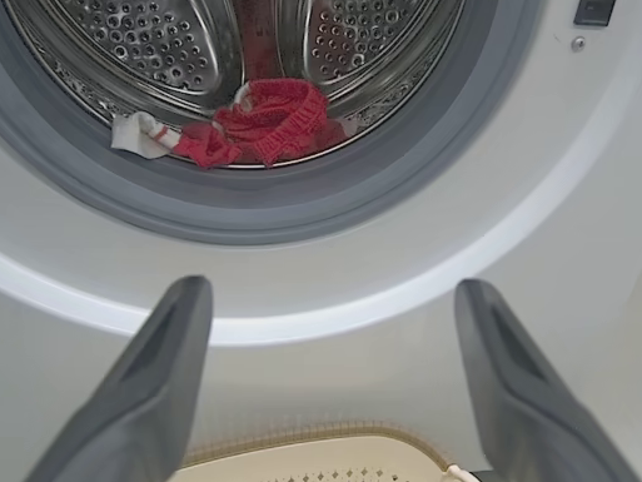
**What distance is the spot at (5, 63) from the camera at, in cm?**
32.1 centimeters

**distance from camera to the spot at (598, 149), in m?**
0.364 meters

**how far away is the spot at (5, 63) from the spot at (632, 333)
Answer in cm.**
76.3 centimeters

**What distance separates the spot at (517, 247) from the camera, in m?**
0.400 meters

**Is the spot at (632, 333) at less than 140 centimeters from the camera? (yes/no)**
yes

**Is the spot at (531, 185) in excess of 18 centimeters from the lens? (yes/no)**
yes

